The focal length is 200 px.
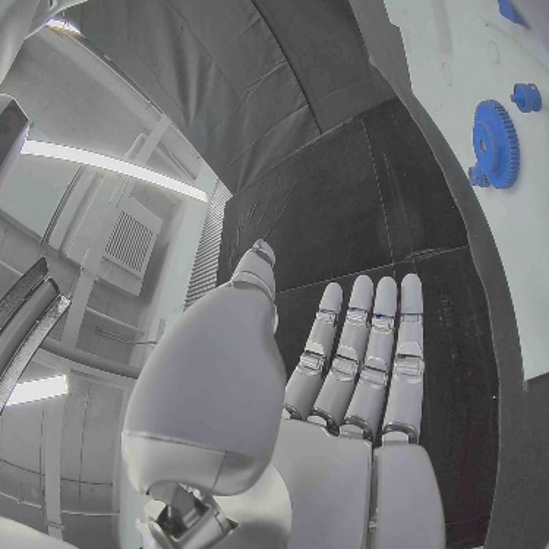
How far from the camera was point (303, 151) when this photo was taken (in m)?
1.10

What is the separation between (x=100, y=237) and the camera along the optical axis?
1412 mm

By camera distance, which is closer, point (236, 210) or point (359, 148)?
point (359, 148)

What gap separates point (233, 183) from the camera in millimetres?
1456

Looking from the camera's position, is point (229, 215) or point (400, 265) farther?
point (229, 215)

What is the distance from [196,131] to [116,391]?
2.07 meters

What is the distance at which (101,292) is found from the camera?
61.32 inches

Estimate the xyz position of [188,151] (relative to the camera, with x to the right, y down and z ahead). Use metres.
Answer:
(-1.174, -1.394, 2.464)

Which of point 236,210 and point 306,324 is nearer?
point 306,324

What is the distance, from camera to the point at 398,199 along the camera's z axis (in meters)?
0.68

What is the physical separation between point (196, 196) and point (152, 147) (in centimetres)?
90.8

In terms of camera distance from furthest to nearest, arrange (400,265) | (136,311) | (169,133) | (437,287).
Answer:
1. (169,133)
2. (136,311)
3. (400,265)
4. (437,287)

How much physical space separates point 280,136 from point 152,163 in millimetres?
1939

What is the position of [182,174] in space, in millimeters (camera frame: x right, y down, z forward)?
(-1242, -1118, 2470)

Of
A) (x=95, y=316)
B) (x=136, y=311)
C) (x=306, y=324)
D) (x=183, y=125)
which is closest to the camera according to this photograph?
(x=306, y=324)

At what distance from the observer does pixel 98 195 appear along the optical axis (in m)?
1.50

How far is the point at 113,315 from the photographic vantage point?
1.63 metres

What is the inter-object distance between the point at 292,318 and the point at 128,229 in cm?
191.5

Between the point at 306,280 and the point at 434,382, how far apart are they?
55.2 centimetres

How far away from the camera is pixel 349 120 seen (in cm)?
93.6

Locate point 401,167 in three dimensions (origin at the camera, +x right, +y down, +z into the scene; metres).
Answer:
(0.518, -0.362, 0.694)

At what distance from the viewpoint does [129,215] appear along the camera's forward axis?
175.1 cm

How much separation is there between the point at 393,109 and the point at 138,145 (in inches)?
99.75
